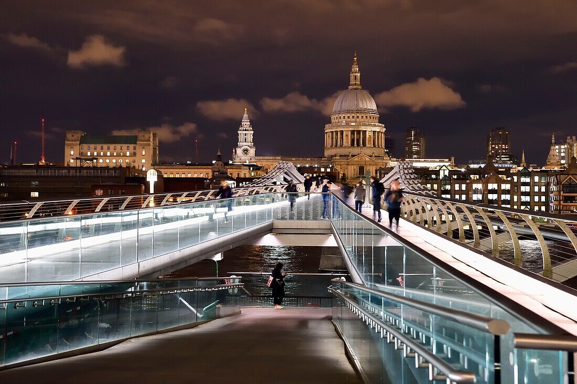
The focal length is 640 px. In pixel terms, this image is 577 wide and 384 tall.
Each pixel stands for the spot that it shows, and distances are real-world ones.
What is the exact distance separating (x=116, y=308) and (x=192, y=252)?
669 centimetres

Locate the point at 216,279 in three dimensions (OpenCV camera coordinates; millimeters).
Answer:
(-1621, 1963, 14422)

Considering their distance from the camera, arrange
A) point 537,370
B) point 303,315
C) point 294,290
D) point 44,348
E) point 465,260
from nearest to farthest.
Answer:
point 537,370 → point 44,348 → point 465,260 → point 303,315 → point 294,290

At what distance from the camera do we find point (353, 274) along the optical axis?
12.7 meters

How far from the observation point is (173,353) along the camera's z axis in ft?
27.4

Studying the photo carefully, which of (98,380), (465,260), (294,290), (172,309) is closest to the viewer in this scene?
(98,380)

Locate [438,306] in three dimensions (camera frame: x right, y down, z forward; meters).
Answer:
(0.80, 0.61, 3.40)

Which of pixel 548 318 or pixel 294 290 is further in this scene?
pixel 294 290

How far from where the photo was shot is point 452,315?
307cm

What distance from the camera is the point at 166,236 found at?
14.6 m

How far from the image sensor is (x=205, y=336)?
34.9 feet

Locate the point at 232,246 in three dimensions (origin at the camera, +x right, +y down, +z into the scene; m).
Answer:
(-1.78, 1.73, 20.23)

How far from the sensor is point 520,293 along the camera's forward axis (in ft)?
21.7

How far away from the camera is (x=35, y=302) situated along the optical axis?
26.6 ft

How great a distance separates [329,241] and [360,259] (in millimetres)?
16559

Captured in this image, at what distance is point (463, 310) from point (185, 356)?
5.48 m

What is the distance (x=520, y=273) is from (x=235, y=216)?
13159 mm

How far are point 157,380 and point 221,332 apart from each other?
5059 mm

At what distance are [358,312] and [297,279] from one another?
20653mm

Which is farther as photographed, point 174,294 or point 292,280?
point 292,280

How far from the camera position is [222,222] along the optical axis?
19016 mm

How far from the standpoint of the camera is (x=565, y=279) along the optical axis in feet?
29.7

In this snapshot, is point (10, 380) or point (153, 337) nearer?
point (10, 380)
